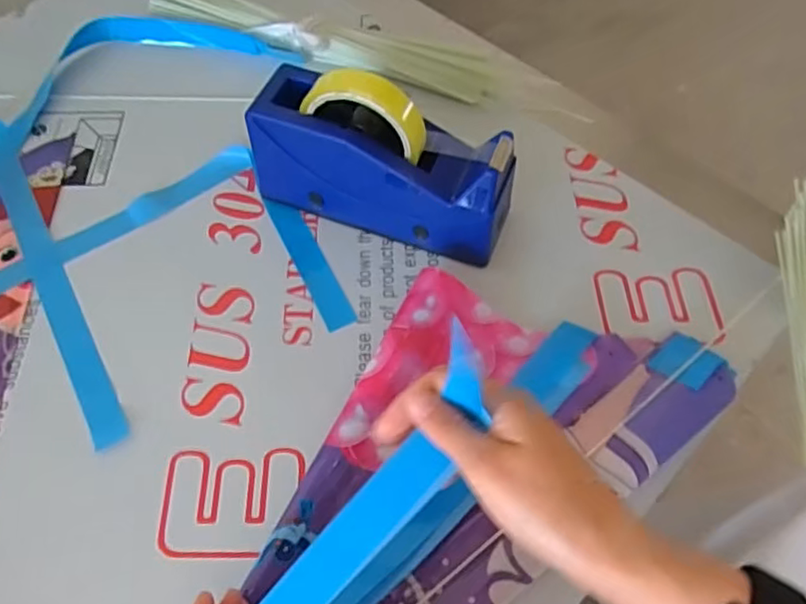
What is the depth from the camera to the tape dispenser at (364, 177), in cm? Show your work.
Opposite edges: (244, 119), (511, 201)
Real size across the view ≈ 21.8 cm
Size in pixels = √((511 - 244)² + (201 - 119)²) = 279 px
Focal length ≈ 630 px
Depth = focal length × real size / size in pixels = 630 × 21.8 / 279 = 49.2 cm
